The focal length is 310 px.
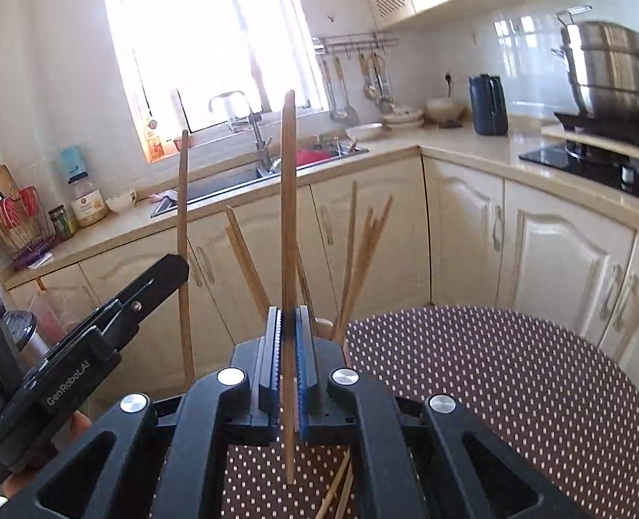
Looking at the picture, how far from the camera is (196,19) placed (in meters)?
1.164

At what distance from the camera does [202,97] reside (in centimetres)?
136.0

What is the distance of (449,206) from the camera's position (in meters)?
1.027

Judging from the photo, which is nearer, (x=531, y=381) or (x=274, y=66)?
(x=531, y=381)

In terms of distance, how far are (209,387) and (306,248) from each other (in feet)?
3.330

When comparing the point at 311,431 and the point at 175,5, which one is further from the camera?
the point at 175,5

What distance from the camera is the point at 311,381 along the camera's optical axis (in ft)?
0.261

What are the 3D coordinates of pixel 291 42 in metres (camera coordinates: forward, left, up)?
(1.367, 0.123, 1.146)

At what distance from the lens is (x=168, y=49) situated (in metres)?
1.190

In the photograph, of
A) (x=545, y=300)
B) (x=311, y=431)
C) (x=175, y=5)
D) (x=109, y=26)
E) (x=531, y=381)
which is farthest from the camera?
(x=175, y=5)

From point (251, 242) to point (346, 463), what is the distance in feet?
2.759

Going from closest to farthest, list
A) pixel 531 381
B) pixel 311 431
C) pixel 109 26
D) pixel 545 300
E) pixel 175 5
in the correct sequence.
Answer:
pixel 311 431
pixel 531 381
pixel 545 300
pixel 109 26
pixel 175 5

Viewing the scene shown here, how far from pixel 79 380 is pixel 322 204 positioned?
986 mm

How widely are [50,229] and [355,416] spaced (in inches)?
62.25

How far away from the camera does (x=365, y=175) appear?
103.9 centimetres

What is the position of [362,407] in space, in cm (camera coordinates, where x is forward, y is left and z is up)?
(6.9, -1.1, -3.6)

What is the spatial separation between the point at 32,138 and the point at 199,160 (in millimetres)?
887

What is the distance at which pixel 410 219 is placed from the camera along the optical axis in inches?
45.81

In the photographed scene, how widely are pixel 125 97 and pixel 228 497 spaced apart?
1591mm

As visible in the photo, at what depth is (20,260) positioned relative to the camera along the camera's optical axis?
2.711 feet

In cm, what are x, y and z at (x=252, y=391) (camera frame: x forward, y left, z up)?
(7.7, 1.7, -3.6)

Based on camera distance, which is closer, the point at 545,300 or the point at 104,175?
the point at 545,300

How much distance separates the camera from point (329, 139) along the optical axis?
142.5 centimetres
